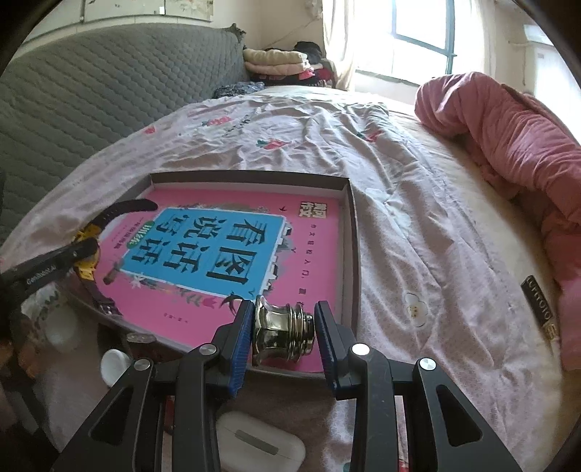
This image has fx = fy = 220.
[request] Where in the image can you see the tray? Not visible? Then just say "n/a".
[reply] <251, 176>
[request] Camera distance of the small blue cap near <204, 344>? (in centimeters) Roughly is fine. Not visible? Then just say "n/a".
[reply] n/a
[request] Depth estimate for the spot at pixel <389, 311>, please. (in centimeters) Roughly is fine.
[reply] Approx. 16 cm.
[request] does the camera sit more than 10 cm from the spot at pixel <204, 267>
[reply] Yes.
